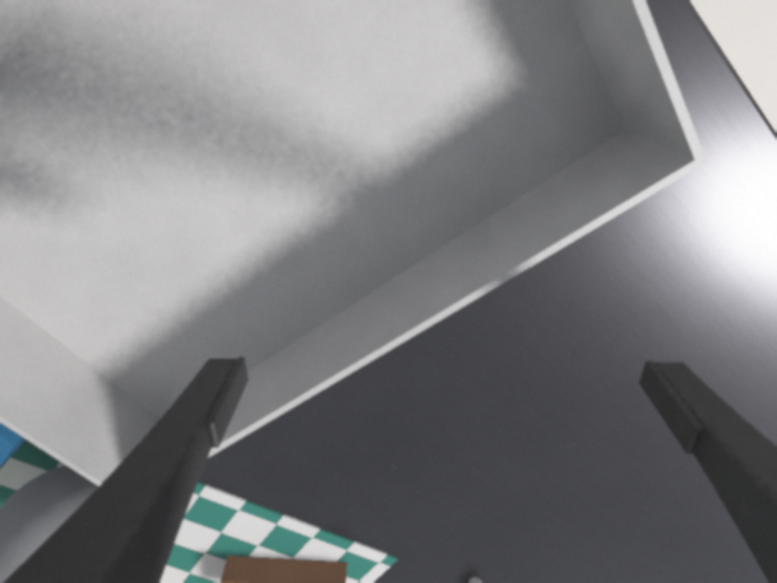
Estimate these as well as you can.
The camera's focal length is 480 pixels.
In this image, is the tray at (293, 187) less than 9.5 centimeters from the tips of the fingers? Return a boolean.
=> True
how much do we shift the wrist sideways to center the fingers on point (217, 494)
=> Left 9.2 centimeters.
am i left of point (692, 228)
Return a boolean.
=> True
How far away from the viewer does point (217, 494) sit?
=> ~22.2 centimeters.
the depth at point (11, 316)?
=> ~16.6 centimeters.
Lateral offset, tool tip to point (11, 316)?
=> Left 14.3 centimeters.
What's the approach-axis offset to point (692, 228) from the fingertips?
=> ~6.6 centimeters.
